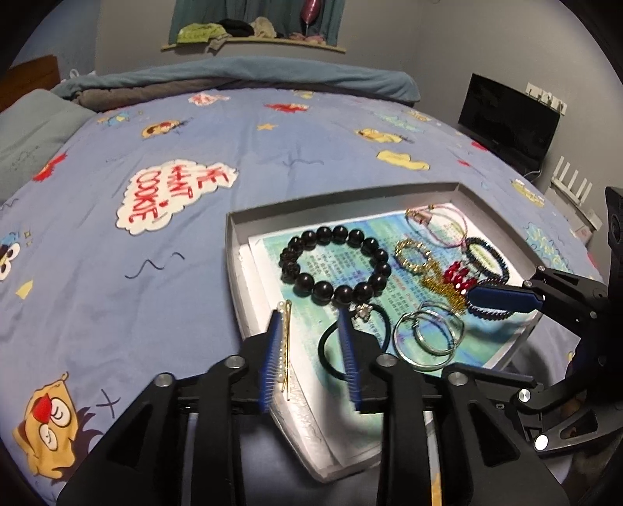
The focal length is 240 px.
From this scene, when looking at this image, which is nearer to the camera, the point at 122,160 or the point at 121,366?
the point at 121,366

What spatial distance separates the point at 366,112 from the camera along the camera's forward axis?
2.142 ft

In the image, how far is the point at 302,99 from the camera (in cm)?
68.4

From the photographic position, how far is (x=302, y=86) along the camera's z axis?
0.851m

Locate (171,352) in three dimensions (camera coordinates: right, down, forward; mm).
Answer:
(-89, 61, 125)

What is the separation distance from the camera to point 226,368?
74mm

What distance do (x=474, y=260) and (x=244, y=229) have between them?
0.232m

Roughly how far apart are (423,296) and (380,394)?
13.5cm

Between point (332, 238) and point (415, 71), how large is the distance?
248.0cm

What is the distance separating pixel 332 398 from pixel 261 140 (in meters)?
0.391

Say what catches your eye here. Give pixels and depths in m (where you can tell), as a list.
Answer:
- big bed (273, 156): 0.327 m
- pearl hair clip (285, 343)

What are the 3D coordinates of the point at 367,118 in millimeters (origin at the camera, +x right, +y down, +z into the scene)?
(161, -401, 595)

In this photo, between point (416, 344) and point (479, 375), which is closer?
point (479, 375)

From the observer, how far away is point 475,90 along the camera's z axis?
3.446ft

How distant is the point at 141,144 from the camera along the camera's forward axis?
0.338 m

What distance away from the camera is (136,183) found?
0.242 meters

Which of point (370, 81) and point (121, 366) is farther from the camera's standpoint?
point (370, 81)

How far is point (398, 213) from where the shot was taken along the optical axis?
253 mm
